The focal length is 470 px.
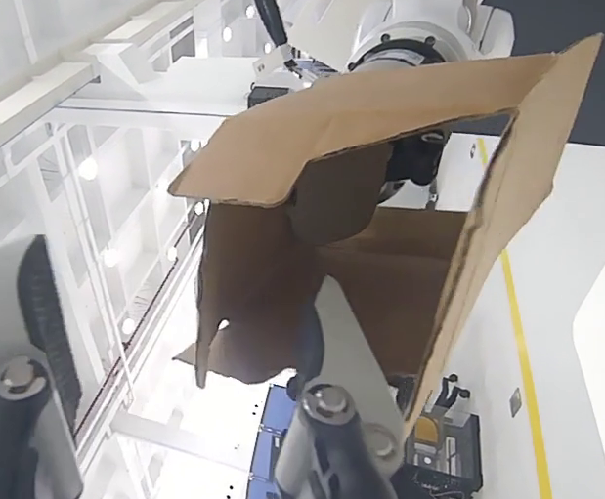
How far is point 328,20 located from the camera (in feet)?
3.782

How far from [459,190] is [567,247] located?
2.496 meters

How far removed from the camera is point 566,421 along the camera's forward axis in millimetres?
2043

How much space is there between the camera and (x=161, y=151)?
8144mm

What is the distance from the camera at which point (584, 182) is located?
7.994ft

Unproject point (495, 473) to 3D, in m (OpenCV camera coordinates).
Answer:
(0.971, 1.140, 2.580)

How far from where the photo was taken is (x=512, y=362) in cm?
275.2

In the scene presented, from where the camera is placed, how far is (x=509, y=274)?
3.144 m

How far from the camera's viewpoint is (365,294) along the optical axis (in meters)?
0.193

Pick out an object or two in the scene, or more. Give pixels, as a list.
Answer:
- carton (342,195)

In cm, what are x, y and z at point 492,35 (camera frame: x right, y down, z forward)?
(12.7, -14.7, 37.0)

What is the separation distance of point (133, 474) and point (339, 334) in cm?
880.3

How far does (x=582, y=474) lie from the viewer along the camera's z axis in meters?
1.838
